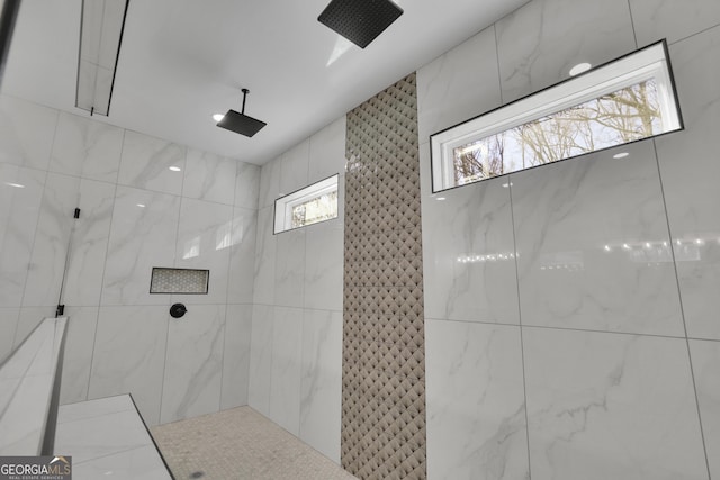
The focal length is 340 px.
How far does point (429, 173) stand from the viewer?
217cm

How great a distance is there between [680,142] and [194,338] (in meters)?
3.90

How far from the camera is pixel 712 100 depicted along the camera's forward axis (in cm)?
125

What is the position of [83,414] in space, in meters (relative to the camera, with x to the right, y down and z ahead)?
(-0.99, 0.63, 1.21)

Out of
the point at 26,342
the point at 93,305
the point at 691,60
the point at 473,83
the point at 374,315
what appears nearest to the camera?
the point at 26,342

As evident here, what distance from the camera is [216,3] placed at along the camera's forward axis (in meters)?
1.85

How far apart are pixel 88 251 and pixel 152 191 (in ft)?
2.53

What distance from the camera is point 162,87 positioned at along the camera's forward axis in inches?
102

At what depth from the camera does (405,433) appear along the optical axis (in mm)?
2100

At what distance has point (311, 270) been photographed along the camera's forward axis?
10.1 ft

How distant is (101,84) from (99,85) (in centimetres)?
3

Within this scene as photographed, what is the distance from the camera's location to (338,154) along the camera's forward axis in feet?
9.81

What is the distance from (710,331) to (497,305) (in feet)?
2.52

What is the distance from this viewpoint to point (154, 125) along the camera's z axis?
3168 millimetres

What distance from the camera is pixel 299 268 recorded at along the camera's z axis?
3.23 metres

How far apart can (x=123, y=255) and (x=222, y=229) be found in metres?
0.96

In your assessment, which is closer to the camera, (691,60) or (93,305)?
(691,60)

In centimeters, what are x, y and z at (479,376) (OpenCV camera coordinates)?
(64, 72, 179)

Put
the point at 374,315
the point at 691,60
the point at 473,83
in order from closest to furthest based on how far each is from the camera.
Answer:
1. the point at 691,60
2. the point at 473,83
3. the point at 374,315

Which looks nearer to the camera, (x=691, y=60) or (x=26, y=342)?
(x=26, y=342)

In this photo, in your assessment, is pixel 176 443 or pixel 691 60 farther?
pixel 176 443

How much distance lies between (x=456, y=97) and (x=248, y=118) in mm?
1496

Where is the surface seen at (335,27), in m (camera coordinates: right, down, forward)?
(-0.12, -1.05, 1.67)
